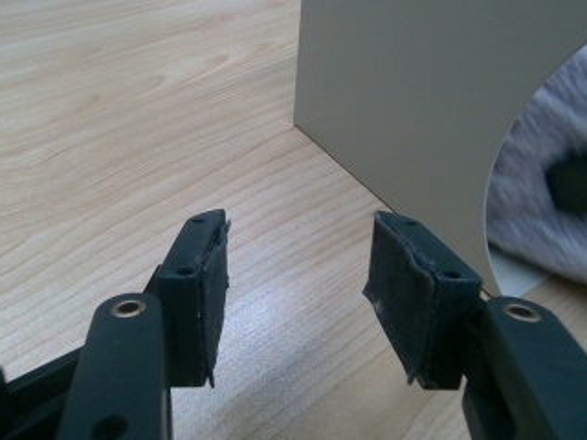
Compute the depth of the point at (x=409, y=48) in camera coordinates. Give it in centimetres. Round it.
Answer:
15 cm
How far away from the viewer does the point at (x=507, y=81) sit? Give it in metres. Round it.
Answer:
0.12 m
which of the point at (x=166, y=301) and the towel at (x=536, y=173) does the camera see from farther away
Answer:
the towel at (x=536, y=173)
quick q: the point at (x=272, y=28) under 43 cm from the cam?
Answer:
yes
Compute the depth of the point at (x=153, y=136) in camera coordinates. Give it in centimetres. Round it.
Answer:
21 cm
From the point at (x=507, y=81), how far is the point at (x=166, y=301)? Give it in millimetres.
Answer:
114 mm
